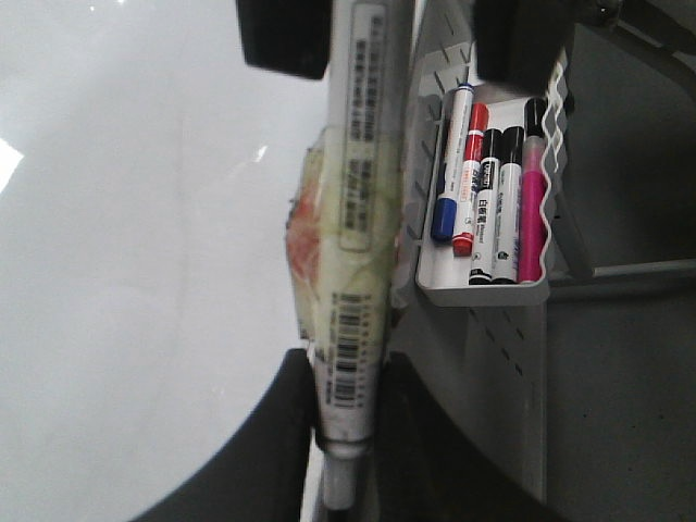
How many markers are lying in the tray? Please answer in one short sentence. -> There are five markers in the tray.
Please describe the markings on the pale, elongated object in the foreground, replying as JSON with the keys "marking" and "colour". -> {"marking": "printed characters", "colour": "black"}
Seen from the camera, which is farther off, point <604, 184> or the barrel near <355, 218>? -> point <604, 184>
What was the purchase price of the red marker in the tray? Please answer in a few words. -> The photo cannot show that.
